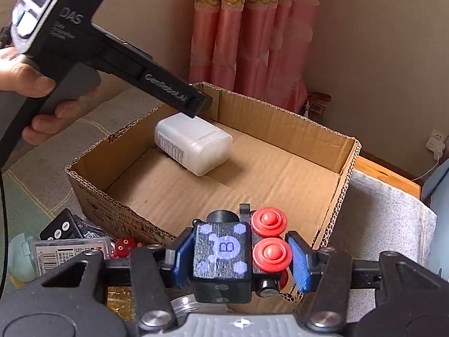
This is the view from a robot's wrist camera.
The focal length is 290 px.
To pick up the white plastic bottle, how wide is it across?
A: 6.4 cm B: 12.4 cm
A
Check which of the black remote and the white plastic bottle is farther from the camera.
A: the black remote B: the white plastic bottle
B
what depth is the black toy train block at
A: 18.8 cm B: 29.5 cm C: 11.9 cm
C
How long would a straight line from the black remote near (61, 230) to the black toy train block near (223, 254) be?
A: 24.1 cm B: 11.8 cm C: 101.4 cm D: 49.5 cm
A
